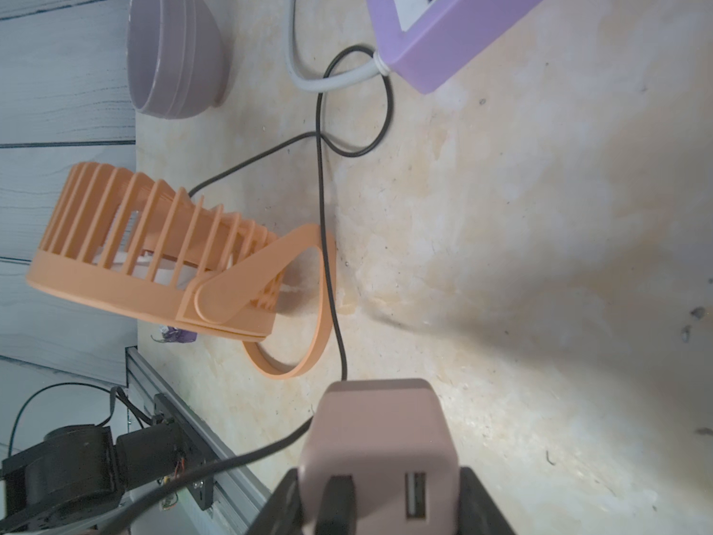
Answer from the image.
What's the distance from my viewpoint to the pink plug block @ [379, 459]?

7.6 cm

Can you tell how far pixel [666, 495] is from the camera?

9.7 cm

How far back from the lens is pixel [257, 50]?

28.6 cm

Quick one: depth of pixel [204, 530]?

38.7 cm

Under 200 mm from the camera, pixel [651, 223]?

yes

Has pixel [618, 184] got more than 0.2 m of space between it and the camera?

no

